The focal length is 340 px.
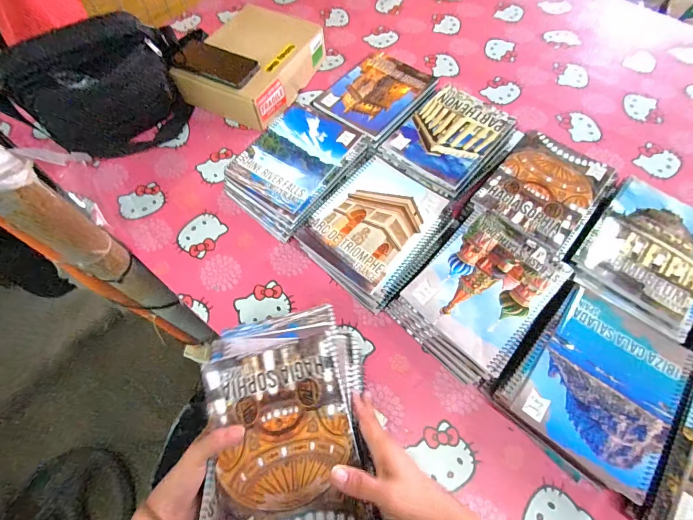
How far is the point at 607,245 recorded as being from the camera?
0.49 metres

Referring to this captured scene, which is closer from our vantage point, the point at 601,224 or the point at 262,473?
the point at 262,473

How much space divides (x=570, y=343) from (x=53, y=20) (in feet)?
3.55

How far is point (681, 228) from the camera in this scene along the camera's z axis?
1.660ft

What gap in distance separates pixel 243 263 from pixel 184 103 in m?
0.39

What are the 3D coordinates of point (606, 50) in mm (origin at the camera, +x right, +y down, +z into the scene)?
(592, -476, 780)

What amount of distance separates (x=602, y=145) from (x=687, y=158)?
0.471ft

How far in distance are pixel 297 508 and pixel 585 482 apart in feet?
1.13

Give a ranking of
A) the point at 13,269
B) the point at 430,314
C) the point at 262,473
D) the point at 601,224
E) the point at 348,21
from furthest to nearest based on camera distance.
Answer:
the point at 13,269 → the point at 348,21 → the point at 601,224 → the point at 430,314 → the point at 262,473

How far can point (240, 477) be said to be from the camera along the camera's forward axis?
35.1cm

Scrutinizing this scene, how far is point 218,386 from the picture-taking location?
0.39m

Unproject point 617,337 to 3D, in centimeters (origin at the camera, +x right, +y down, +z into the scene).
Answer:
(35.0, 10.0, 44.3)

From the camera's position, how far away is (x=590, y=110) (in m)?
0.71

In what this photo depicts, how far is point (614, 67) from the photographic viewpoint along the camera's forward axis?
29.79 inches

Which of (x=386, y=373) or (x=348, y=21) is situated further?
(x=348, y=21)

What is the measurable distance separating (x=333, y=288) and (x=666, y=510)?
45.4cm

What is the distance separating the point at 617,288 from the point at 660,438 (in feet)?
0.61

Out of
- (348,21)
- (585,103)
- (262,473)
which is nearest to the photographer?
(262,473)

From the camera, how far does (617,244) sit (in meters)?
0.49

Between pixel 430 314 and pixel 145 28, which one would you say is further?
pixel 145 28

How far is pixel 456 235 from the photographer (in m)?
0.52

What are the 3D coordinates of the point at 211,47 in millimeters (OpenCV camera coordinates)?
(-275, -435, 701)

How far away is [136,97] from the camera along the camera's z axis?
2.172 feet
